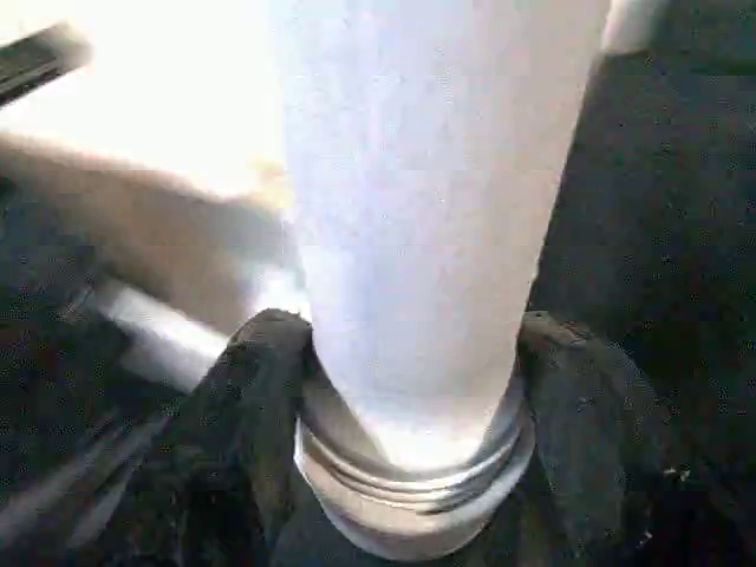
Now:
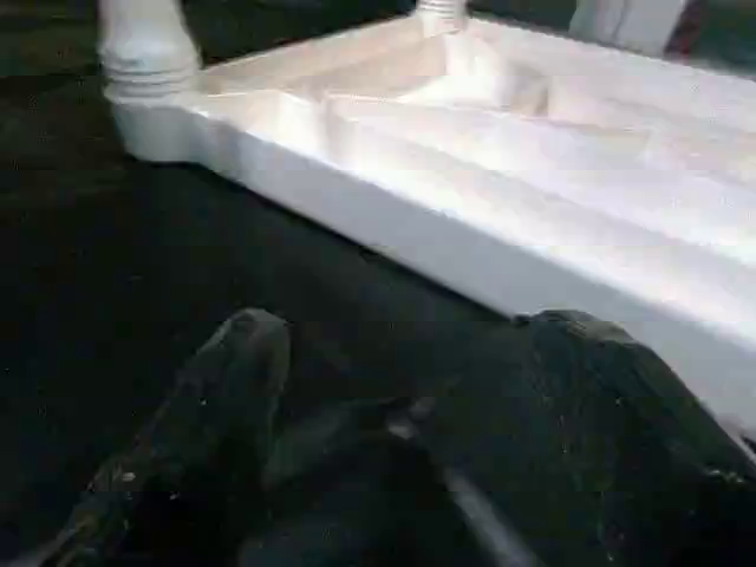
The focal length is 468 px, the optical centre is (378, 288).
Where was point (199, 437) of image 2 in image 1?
on the gripper
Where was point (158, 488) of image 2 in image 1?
on the gripper
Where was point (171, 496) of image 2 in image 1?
on the gripper
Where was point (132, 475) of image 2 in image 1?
on the gripper
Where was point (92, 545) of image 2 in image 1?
on the gripper
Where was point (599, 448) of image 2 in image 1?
on the gripper
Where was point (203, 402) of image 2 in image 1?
on the gripper
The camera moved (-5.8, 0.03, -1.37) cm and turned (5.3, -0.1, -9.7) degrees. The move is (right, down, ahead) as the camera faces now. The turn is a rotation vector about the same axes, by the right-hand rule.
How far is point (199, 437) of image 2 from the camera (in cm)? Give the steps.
Match in image 1: it moves with the camera, so can't triangulate
Depth ≈ 6.1 cm
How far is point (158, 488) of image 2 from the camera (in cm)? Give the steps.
Match in image 1: it moves with the camera, so can't triangulate
Depth ≈ 5.6 cm
